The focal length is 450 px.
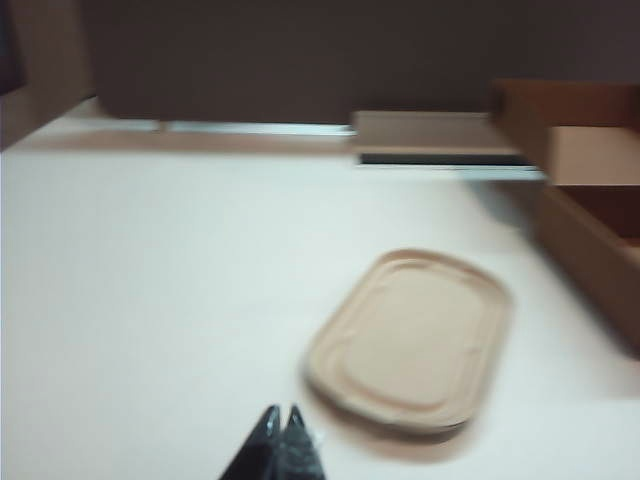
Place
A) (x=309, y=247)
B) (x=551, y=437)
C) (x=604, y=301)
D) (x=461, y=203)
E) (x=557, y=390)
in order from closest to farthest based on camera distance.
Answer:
(x=551, y=437) < (x=557, y=390) < (x=604, y=301) < (x=309, y=247) < (x=461, y=203)

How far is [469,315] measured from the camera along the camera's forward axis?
37.0 centimetres

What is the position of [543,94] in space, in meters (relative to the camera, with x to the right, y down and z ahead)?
(0.288, -0.196, 0.611)

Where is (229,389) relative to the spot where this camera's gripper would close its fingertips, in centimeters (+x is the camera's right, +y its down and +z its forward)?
(-5.6, 6.0, 20.5)

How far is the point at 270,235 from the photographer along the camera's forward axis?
18.75 inches

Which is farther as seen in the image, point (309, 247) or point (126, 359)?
point (309, 247)

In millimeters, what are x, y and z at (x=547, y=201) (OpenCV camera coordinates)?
(222, -40, 462)

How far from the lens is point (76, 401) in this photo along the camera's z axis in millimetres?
287

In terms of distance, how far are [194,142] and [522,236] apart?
0.506m

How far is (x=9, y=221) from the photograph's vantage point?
0.481 m

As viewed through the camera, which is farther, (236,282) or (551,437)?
(236,282)

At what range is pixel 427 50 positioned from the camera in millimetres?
708

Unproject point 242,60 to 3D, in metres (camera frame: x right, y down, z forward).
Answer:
(-0.134, -0.281, 0.709)

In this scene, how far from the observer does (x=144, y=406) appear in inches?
11.27

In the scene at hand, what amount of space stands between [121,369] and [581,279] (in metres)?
0.385

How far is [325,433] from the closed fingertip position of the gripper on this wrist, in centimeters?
19.6

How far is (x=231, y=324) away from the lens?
1.162 ft

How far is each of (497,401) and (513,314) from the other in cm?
10.0

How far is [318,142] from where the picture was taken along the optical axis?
0.750 m

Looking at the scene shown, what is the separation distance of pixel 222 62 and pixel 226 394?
56.9 cm

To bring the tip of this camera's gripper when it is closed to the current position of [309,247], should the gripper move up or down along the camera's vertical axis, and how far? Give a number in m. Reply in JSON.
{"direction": "up", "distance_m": 0.032}

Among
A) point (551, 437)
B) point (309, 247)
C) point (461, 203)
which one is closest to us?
point (551, 437)

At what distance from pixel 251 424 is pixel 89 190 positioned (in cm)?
40.9

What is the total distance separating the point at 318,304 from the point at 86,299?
19.0 cm

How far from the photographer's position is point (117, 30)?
2.242 ft

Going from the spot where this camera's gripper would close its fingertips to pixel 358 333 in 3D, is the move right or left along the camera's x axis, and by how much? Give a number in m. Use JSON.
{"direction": "right", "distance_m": 0.032}

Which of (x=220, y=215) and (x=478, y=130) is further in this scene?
(x=478, y=130)
